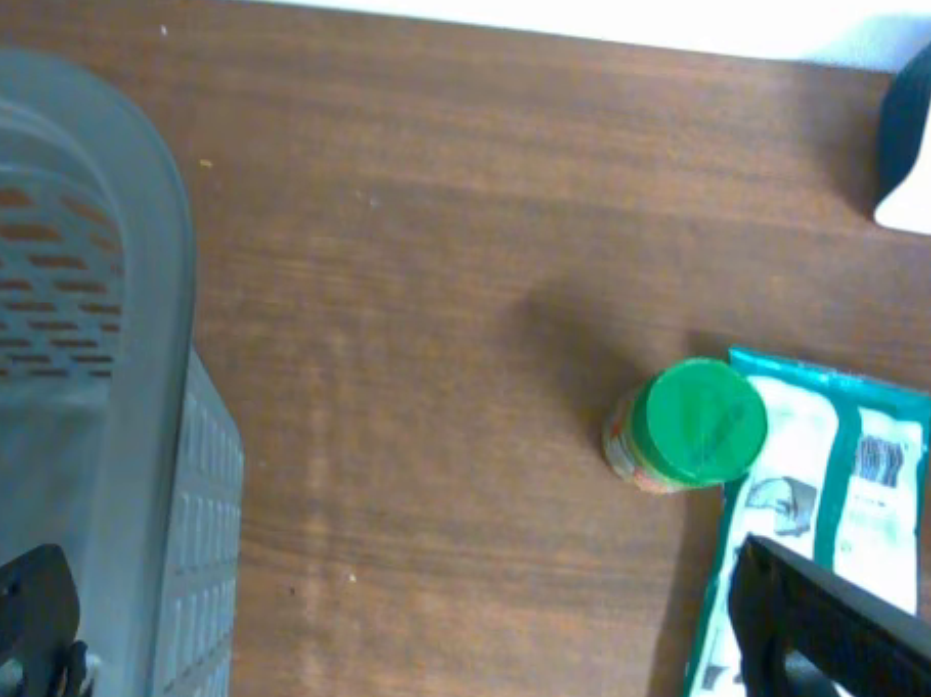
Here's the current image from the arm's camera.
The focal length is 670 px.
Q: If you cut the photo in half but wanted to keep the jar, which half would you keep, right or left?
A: right
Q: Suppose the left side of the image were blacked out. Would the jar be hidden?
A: no
